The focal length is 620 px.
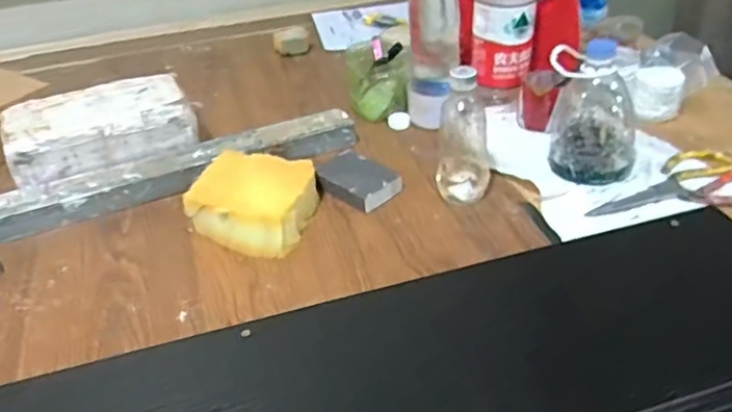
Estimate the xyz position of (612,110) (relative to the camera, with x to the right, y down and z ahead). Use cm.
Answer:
(31.0, -12.0, 77.5)

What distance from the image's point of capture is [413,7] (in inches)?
33.63

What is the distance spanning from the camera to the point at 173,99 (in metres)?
0.838

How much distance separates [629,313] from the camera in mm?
845

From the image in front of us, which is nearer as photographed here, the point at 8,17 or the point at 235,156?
the point at 235,156

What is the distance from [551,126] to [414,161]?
20.1cm

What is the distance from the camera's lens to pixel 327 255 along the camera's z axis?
0.708 m

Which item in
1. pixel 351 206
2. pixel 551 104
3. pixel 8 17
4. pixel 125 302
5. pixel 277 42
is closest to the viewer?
pixel 125 302

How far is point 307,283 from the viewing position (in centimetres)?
67.0

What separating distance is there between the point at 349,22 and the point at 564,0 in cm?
55.4

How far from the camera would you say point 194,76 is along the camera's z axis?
1145 mm

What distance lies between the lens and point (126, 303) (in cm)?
66.2

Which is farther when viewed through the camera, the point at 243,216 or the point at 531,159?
the point at 531,159

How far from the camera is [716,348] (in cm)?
75.1

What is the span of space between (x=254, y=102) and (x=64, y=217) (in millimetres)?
375

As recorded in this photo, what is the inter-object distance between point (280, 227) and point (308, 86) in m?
0.448

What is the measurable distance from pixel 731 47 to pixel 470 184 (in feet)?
3.155

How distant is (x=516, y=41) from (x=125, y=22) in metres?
0.947

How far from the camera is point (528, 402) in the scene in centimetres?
100.1

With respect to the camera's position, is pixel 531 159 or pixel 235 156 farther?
pixel 531 159

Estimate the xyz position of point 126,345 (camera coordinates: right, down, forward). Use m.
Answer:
(-0.237, 0.139, 0.611)

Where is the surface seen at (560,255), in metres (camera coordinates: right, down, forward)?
(0.281, 0.071, 0.889)

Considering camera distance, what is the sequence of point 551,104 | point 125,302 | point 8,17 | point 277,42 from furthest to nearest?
point 8,17
point 277,42
point 551,104
point 125,302
